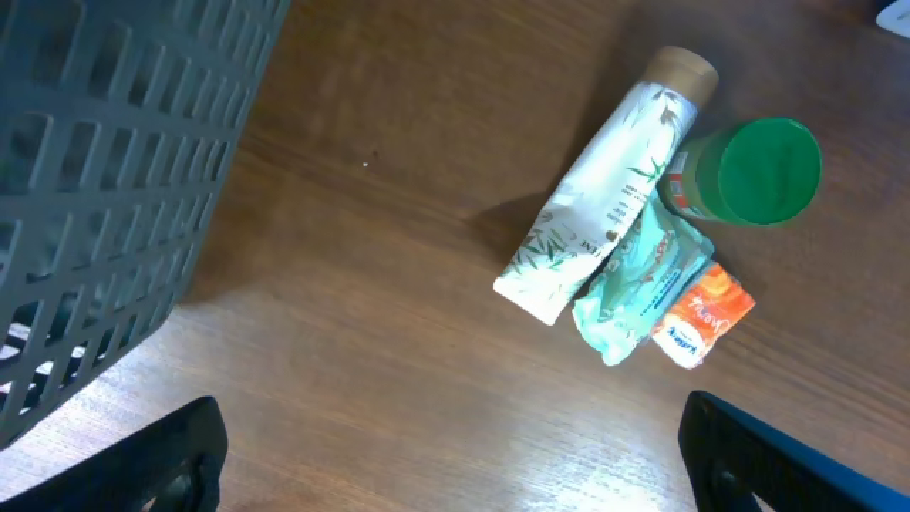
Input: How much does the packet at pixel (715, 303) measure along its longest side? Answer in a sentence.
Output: The true length of the packet at pixel (715, 303), not its pixel size, is 7.7 centimeters.
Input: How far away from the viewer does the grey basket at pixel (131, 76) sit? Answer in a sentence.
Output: The camera sees the grey basket at pixel (131, 76) at a depth of 17.6 centimeters.
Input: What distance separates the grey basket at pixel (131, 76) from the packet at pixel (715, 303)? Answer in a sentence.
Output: A string stretched from the grey basket at pixel (131, 76) to the packet at pixel (715, 303) would measure 38.2 centimeters.
